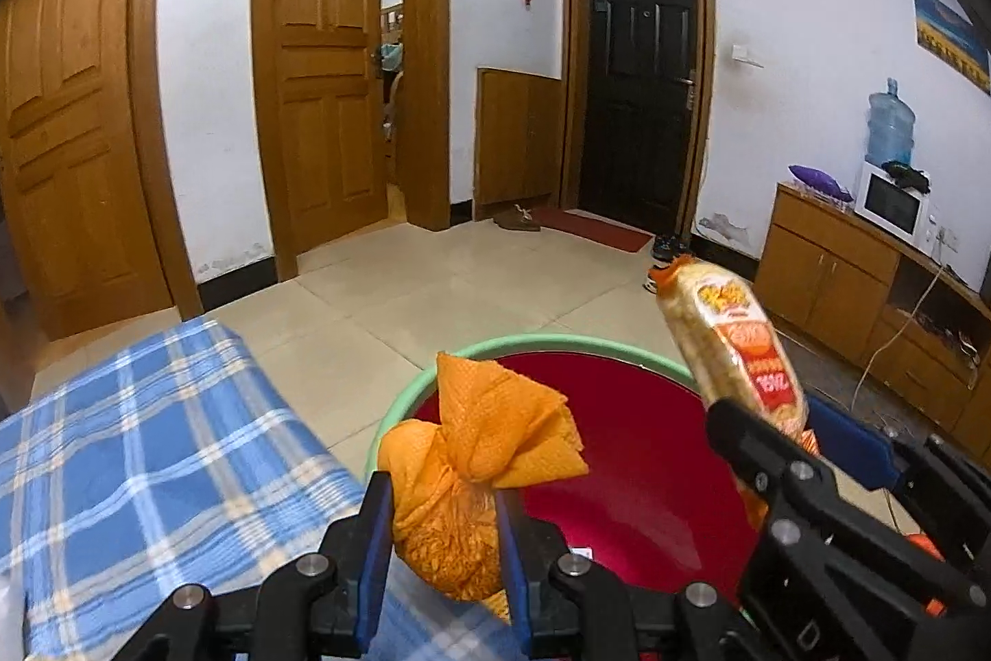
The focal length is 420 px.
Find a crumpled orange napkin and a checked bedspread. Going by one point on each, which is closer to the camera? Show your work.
Crumpled orange napkin: at (473, 471), depth ≈ 10.4 cm
Checked bedspread: at (111, 444), depth ≈ 19.7 cm
Comparison: 10.4 < 19.7
Closer to the camera: crumpled orange napkin
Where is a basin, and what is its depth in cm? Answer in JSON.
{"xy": [398, 403], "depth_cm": 24.7}
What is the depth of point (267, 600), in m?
0.063
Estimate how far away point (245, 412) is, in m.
0.224
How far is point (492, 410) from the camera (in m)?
0.107
